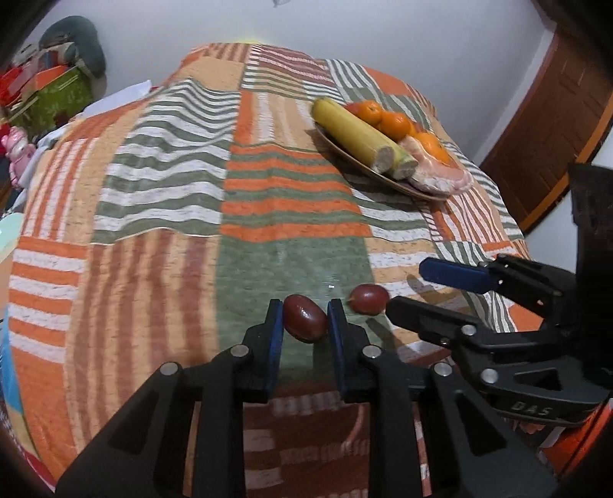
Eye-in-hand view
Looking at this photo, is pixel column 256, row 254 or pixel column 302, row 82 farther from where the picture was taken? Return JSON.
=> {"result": "pixel column 302, row 82"}
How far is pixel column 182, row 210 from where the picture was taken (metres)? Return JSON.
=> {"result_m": 0.156}
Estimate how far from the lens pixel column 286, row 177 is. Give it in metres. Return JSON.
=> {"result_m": 0.199}
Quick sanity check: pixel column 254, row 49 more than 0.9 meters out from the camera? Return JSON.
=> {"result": false}
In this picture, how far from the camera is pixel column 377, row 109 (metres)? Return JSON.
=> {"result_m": 0.243}
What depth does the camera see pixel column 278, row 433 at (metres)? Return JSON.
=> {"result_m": 0.085}
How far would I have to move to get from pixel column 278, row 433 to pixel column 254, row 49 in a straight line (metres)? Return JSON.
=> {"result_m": 0.607}
